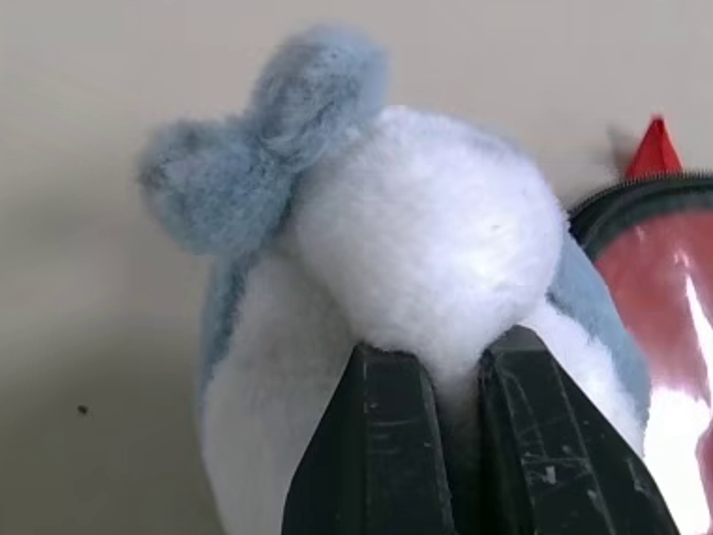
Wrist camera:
Find the depth of the spot at pixel (316, 365).
It's about 9.3 centimetres away.

Where along the depth axis is the spot at pixel (464, 269), counting from the camera?
8.5 centimetres from the camera.

Find the distance between the spot at pixel (464, 269) and the spot at pixel (704, 183).
Close to 16.7 centimetres.

Please compare the spot at pixel (571, 27) and the spot at pixel (244, 211) and say which is nearer to the camera.
The spot at pixel (244, 211).

Out of the spot at pixel (295, 143) and the spot at pixel (685, 286), which is closer in?
The spot at pixel (295, 143), by the look of it.

Camera distance of the spot at pixel (704, 183)?
Around 22.0 centimetres.

How far is the spot at pixel (685, 286) to the spot at pixel (316, 365)?
approx 14.2 centimetres

